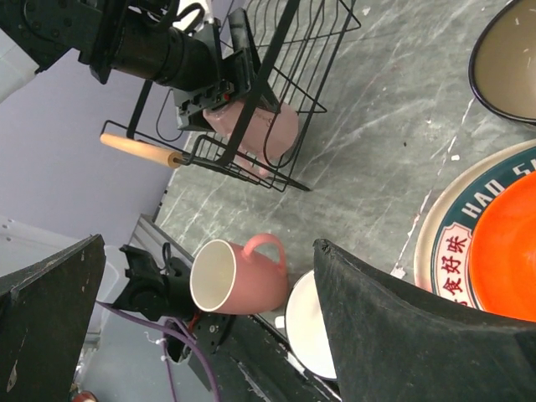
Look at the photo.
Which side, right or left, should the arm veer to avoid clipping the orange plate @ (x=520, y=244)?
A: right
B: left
B: left

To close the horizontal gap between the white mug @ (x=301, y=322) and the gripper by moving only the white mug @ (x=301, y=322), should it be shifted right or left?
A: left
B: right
A: left

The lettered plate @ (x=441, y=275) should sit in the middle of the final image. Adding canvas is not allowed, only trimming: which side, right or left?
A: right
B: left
B: left

